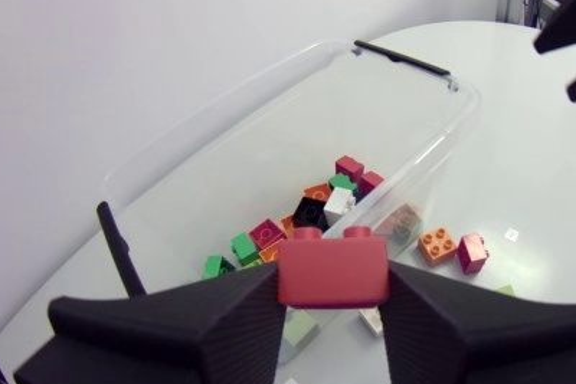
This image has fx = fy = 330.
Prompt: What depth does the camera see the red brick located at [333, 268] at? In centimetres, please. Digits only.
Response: 8.8

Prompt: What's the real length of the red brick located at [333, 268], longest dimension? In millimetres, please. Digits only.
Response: 31

